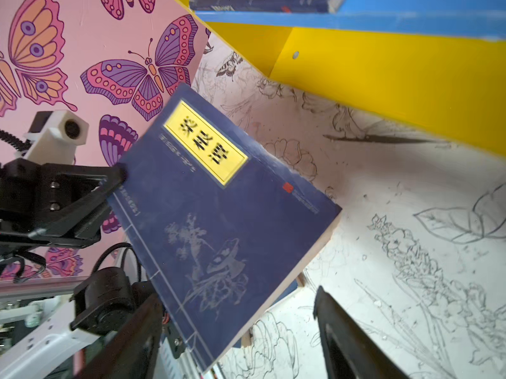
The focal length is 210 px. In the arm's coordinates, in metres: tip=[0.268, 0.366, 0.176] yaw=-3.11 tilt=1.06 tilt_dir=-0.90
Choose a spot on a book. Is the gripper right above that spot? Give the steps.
Book: pixel (227, 224)
Where the gripper would land: (361, 279)
Gap right in the image ≈ -0.046 m
Gap up in the image ≈ 0.041 m
Image right, in the arm's axes = (cos(yaw), sin(yaw)) = (cos(-3.11), sin(-3.11)) = (-1.000, -0.032)
Image up, in the arm's axes = (-sin(yaw), cos(yaw)) = (0.032, -1.000)
Move = gap right × image right + gap up × image up = -0.046 × (-1.000, -0.032) + 0.041 × (0.032, -1.000) = (0.047, -0.040) m
Goal = tip + move = (0.268, 0.366) + (0.047, -0.040) = (0.315, 0.326) m
Length of the move = √(0.047² + (-0.040)²) = 0.062 m
Lined up (within 0.02 m)? 0.062 ≥ 0.02, so no
